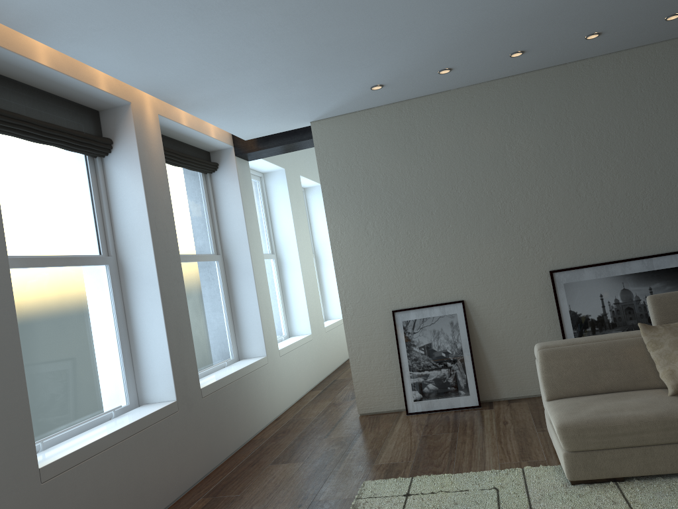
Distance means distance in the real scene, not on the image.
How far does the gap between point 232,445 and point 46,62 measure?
342cm

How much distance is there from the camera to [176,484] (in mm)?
4284

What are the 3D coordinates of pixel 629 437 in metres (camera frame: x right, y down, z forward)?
(1.61, 1.01, 3.25)

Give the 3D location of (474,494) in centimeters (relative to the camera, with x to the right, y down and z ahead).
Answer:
(79, 141, 344)

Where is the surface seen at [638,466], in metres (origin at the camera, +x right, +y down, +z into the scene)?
(1.66, 1.17, 3.25)

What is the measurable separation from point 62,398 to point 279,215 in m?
4.76

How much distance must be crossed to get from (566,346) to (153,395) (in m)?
3.06

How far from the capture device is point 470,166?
5605 millimetres

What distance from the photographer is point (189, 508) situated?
13.3ft

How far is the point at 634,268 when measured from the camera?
5246mm

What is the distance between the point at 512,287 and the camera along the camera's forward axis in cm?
552

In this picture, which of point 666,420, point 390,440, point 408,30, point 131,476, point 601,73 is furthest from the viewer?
point 601,73

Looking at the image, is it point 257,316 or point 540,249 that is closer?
point 540,249

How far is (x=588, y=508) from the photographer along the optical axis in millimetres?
3034

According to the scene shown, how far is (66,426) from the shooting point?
3.78 meters

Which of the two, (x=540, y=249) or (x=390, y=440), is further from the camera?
(x=540, y=249)

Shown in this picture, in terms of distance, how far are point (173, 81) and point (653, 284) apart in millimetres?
4353

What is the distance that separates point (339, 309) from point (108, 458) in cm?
664

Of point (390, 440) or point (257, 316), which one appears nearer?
point (390, 440)

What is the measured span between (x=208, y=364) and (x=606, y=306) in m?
3.76

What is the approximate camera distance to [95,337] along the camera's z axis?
4.20 metres

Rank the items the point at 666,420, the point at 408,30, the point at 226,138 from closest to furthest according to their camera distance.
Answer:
the point at 666,420, the point at 408,30, the point at 226,138

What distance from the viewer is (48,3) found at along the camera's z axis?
2944 millimetres
